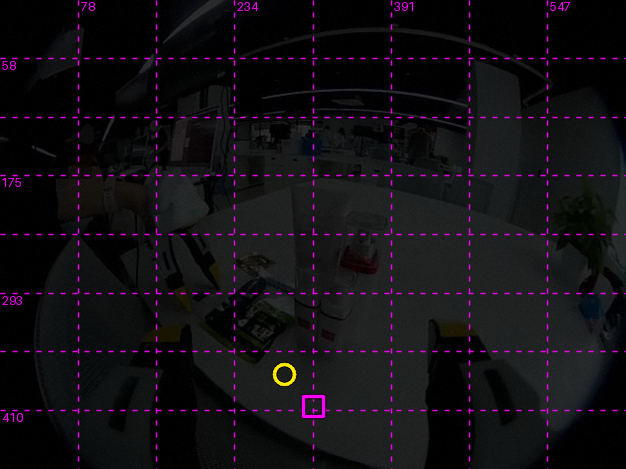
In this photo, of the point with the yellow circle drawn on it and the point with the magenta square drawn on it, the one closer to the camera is the point with the magenta square drawn on it.
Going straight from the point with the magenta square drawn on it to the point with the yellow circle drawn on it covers 5.3 centimeters.
